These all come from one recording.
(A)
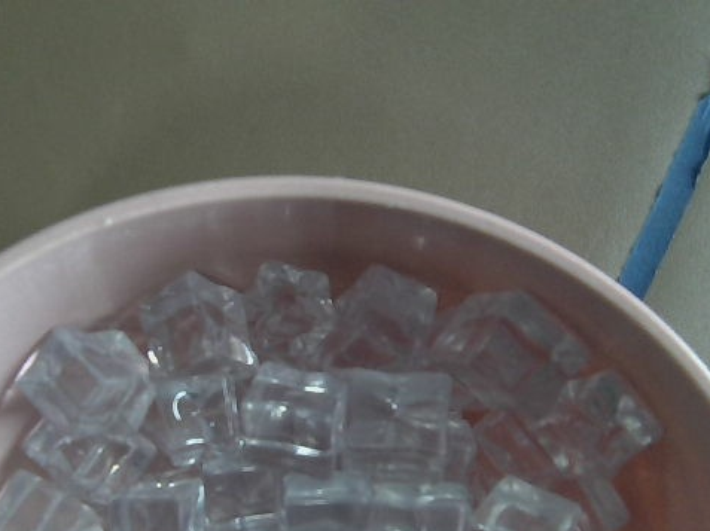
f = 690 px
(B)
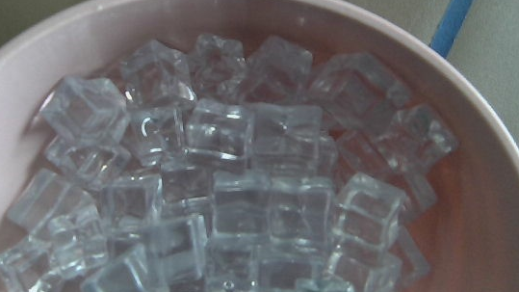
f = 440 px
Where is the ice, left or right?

left

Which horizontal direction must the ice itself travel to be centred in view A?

right

